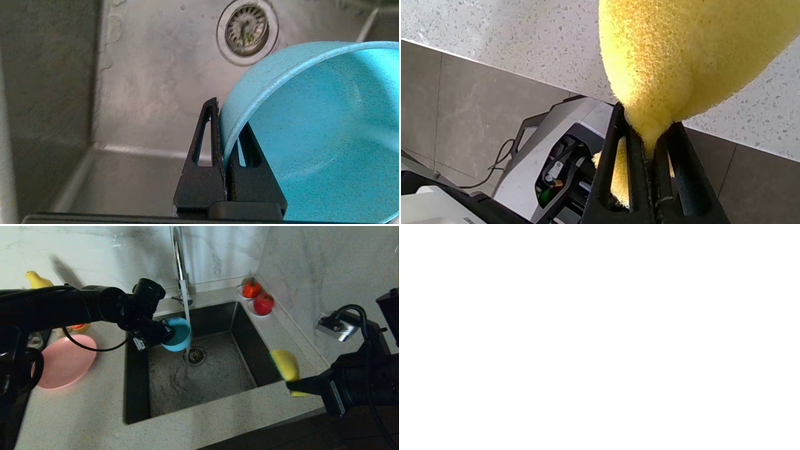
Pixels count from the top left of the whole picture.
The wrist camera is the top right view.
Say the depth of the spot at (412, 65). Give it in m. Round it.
About 1.60 m from the camera.
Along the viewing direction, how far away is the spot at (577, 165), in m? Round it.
1.13 m from the camera.
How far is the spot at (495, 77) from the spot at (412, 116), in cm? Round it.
My estimate is 52 cm.
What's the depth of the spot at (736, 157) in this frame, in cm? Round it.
Around 114 cm.
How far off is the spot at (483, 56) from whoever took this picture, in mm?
Around 358 mm.
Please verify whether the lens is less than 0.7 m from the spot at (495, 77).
no
